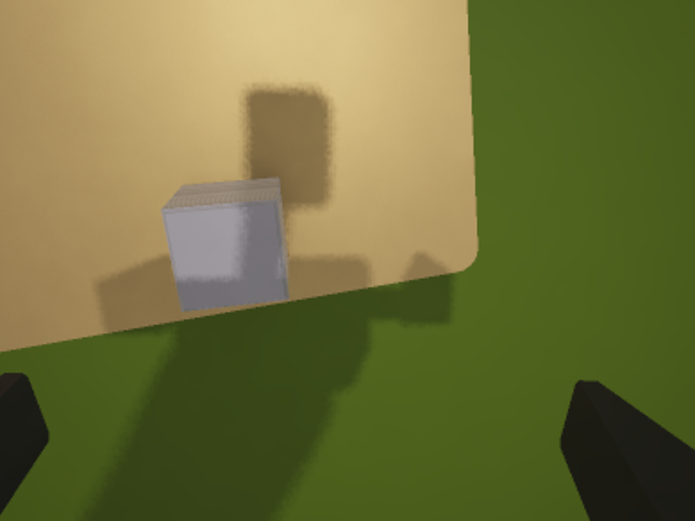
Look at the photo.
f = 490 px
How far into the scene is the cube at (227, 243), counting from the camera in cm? about 16.7 centimeters
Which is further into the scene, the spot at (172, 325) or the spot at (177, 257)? the spot at (172, 325)
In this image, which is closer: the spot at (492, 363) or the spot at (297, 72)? the spot at (297, 72)
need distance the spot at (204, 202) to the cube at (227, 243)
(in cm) about 1.6 centimeters
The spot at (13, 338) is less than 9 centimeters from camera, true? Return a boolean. false
